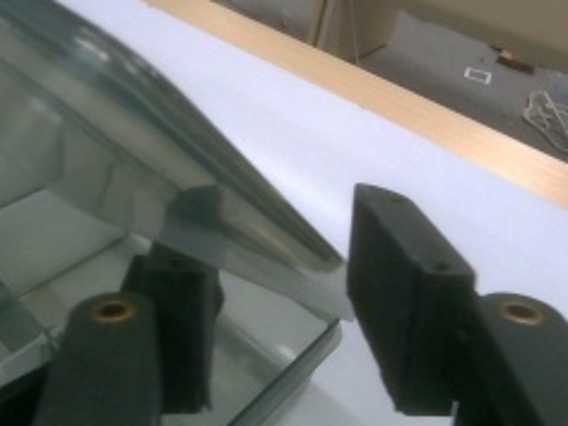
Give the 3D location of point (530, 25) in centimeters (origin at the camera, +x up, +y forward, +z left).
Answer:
(49.1, 140.4, -64.0)

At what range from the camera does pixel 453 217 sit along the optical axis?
270 millimetres

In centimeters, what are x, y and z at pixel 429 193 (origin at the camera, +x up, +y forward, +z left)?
(1.0, 28.1, -7.5)

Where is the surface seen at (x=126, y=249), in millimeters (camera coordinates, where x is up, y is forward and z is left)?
(-15, 210, 65)

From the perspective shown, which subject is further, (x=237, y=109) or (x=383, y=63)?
(x=383, y=63)

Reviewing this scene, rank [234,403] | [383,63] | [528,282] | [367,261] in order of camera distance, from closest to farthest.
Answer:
[367,261]
[234,403]
[528,282]
[383,63]

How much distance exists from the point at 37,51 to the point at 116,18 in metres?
0.339

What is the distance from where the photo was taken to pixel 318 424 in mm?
173

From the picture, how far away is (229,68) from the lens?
1.134 ft

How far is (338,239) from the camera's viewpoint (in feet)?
0.788

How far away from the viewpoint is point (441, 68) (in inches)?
83.48

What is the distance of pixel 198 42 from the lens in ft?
1.211

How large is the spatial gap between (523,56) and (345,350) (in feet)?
4.859

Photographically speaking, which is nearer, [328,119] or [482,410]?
[482,410]

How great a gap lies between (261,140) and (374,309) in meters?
0.205

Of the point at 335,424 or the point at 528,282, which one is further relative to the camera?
the point at 528,282

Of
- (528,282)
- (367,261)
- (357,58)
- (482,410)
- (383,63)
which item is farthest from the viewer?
(383,63)

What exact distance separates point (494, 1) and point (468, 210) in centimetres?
134.8

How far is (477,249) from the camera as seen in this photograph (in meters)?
0.254

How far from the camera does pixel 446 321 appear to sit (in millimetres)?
78

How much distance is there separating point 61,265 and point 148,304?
13.7cm

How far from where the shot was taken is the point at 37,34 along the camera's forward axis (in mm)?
69
